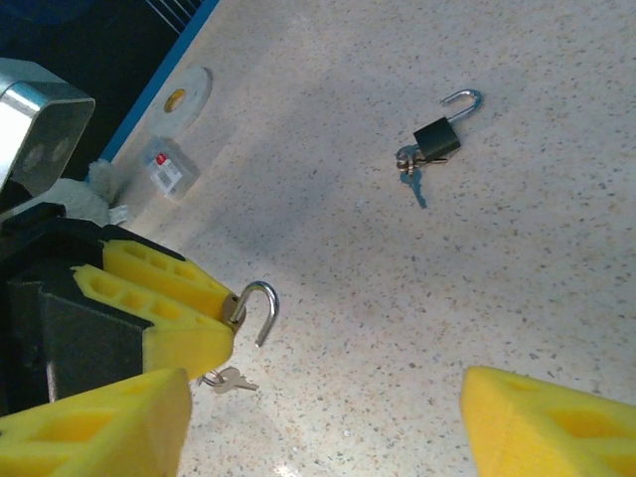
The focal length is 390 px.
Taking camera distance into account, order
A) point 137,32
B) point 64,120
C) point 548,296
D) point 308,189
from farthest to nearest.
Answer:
point 137,32 > point 308,189 > point 548,296 > point 64,120

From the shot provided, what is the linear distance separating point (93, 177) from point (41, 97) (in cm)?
44.6

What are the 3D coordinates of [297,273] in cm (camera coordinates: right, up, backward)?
(-1.8, -2.6, -32.9)

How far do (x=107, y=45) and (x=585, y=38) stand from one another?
2.137 ft

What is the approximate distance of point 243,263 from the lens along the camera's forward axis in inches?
14.40

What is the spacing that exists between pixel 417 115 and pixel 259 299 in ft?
0.684

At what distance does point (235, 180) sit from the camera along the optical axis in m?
0.424

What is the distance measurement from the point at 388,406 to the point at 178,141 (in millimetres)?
430

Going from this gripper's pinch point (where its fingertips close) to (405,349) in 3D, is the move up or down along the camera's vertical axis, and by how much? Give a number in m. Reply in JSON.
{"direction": "down", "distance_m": 0.036}

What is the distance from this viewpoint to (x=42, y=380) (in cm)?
13.6

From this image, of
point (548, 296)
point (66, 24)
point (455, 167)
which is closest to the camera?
point (548, 296)

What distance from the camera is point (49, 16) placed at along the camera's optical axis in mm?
553

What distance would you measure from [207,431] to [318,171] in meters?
0.242

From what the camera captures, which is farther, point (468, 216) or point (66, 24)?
point (66, 24)

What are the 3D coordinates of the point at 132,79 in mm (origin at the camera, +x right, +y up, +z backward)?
(-319, 278, -659)

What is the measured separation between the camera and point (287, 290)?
0.327m

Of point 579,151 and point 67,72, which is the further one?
point 67,72

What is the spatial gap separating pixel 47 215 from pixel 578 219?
0.292 meters

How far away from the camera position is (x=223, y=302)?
0.180 m

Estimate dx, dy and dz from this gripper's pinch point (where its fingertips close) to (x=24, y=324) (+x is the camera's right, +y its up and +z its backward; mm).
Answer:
(-100, 7, -36)

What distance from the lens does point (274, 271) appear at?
1.123 feet

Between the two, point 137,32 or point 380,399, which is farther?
point 137,32

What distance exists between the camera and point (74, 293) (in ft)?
0.432

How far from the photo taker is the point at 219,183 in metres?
0.437

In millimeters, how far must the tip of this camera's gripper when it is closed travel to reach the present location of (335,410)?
190

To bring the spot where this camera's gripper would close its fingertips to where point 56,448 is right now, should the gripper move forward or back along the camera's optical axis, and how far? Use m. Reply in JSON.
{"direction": "back", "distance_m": 0.034}

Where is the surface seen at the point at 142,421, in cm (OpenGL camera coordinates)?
(-3.3, -3.3, -7.2)
